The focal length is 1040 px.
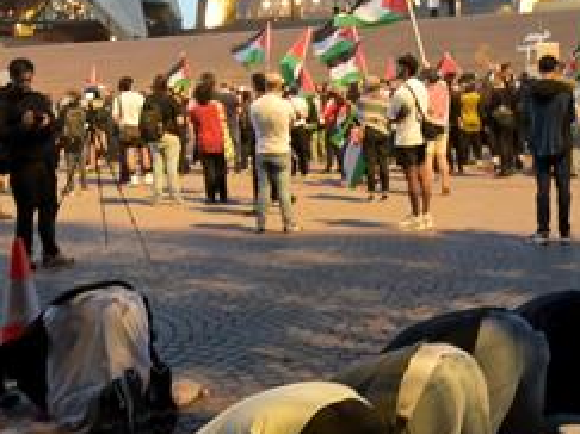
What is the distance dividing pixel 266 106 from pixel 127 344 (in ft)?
19.9

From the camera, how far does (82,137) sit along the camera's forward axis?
51.6ft

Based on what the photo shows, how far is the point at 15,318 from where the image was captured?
469 centimetres

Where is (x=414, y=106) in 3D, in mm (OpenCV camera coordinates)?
(1244, -1111, 10340)

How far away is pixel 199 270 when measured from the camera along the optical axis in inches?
322

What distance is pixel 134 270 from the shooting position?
8254 millimetres

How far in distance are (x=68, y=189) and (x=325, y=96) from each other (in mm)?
6213

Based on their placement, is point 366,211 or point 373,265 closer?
point 373,265

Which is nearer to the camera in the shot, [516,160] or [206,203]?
[206,203]

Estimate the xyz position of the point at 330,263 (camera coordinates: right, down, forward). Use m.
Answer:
(0.32, 0.37, 8.22)

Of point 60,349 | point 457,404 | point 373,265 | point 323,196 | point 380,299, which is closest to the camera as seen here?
point 457,404

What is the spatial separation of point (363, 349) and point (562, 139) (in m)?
4.11

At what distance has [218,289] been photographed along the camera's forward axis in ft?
24.1

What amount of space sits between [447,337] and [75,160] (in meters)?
13.3

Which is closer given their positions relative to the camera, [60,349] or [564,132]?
[60,349]

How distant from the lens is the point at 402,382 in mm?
2766

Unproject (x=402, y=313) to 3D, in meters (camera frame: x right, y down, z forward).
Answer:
(0.67, 0.58, 6.20)

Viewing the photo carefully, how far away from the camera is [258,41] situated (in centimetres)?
1897

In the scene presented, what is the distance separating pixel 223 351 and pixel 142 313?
4.58ft

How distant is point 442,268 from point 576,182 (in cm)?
676

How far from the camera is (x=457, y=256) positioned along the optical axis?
828 centimetres

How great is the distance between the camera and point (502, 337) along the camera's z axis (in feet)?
10.5

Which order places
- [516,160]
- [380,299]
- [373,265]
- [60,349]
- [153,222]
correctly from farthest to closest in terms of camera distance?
1. [516,160]
2. [153,222]
3. [373,265]
4. [380,299]
5. [60,349]
